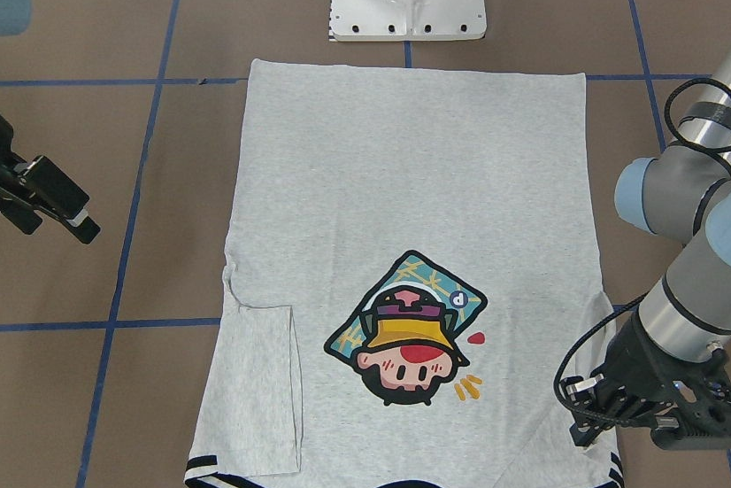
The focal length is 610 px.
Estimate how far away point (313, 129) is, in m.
0.952
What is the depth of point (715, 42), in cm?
106.4
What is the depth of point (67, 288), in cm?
83.1
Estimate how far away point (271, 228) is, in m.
0.875
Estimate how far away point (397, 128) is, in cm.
95.8
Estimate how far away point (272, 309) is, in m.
0.822
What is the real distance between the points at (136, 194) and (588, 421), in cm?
70.0
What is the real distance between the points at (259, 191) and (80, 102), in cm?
34.2
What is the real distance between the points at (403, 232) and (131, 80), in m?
0.513
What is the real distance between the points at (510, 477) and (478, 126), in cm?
51.7
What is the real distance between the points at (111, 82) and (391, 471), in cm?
74.3
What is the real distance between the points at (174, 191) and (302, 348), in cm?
31.0
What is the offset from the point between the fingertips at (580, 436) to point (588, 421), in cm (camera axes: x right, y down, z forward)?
0.0, -2.8, -3.8
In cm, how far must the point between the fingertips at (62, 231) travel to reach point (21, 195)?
8.4
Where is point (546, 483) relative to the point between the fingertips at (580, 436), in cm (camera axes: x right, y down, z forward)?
-2.3, 8.7, 8.8
